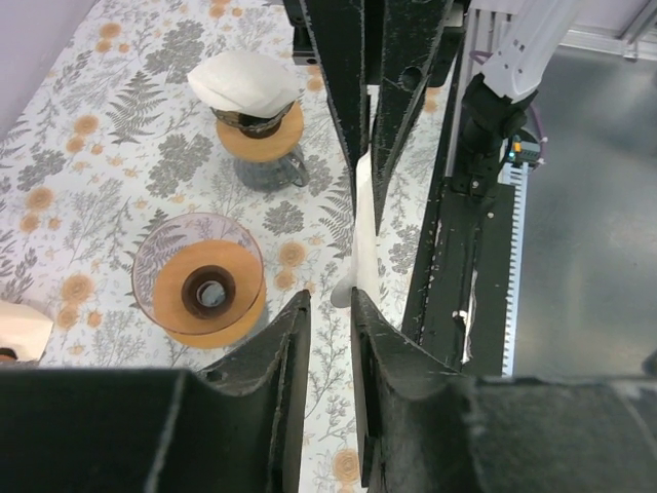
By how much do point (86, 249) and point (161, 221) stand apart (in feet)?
0.380

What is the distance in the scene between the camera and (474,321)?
0.560 m

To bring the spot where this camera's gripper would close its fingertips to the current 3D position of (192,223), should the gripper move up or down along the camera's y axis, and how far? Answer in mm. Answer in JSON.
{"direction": "up", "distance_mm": 47}

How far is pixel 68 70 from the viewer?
0.721m

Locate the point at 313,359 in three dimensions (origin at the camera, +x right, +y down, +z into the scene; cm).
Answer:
(-2.9, 15.2, 54.5)

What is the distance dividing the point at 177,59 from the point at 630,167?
31.71 inches

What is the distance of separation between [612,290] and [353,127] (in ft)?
1.903

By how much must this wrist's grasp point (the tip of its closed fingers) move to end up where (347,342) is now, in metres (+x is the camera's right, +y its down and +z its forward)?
(0.020, 0.111, 0.404)

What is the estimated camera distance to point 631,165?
0.650 meters

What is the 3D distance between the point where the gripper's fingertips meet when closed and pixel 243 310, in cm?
29.1

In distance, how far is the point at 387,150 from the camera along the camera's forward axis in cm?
17.1

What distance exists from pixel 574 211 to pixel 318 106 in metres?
0.448

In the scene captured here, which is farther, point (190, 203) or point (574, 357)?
point (190, 203)

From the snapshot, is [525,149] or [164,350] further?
[525,149]

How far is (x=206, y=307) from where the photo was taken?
43.3cm

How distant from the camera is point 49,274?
586mm

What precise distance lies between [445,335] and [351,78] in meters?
0.465

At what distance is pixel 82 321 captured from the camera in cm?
56.2

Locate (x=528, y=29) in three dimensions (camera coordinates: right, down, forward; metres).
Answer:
(0.218, -0.246, 0.449)

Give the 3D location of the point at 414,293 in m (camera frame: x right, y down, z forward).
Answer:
(0.114, 0.066, 0.579)

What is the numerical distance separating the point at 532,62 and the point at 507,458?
1.789ft

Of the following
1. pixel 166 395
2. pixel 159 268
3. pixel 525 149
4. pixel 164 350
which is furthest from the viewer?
pixel 525 149

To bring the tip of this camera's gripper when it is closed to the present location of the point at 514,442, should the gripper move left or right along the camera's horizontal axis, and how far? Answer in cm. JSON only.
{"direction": "right", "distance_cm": 1.6}

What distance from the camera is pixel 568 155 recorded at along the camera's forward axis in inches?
25.86

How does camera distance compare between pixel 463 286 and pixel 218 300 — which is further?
pixel 463 286

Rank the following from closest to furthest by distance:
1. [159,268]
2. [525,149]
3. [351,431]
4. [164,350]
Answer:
[159,268], [351,431], [164,350], [525,149]

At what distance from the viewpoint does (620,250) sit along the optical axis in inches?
23.56
